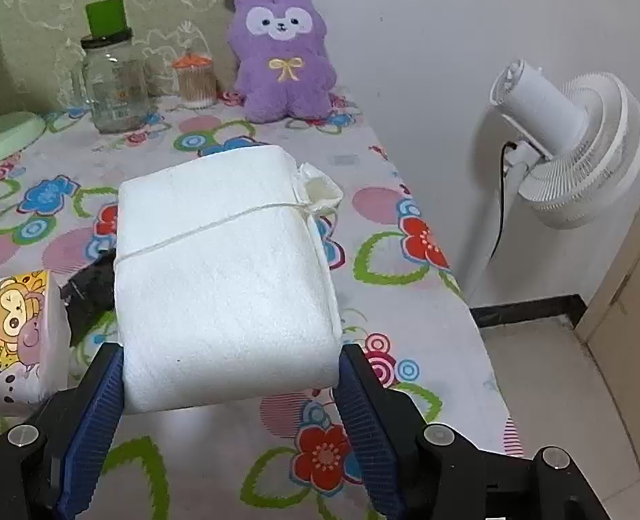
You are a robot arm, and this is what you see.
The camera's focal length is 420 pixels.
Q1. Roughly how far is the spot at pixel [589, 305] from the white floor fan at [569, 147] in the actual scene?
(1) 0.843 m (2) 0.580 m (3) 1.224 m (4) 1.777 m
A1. 1

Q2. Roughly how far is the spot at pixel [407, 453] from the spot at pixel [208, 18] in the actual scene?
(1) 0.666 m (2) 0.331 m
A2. 1

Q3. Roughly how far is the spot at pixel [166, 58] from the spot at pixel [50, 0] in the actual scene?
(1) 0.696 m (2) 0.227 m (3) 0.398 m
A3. 2

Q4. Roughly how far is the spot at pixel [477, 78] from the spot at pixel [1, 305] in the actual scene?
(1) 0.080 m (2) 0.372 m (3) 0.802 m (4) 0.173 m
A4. 3

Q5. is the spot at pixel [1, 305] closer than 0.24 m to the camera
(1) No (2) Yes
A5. 2

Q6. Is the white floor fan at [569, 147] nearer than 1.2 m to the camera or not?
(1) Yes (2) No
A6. 1

